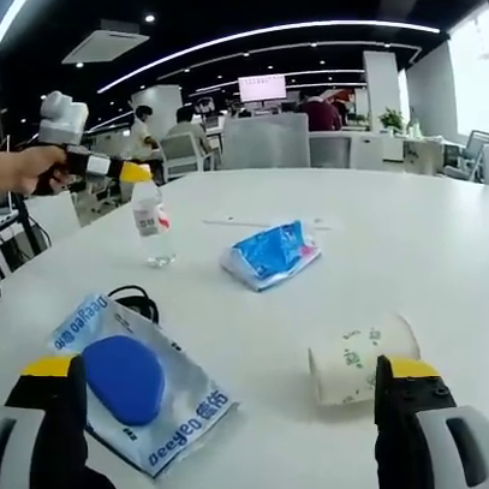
| width across the blue plastic tissue pack seen at (270, 256) | 8.2 centimeters |
| nearer of the blue-and-white packet seen at (194, 404) and the bottle seen at (153, 224) | The blue-and-white packet |
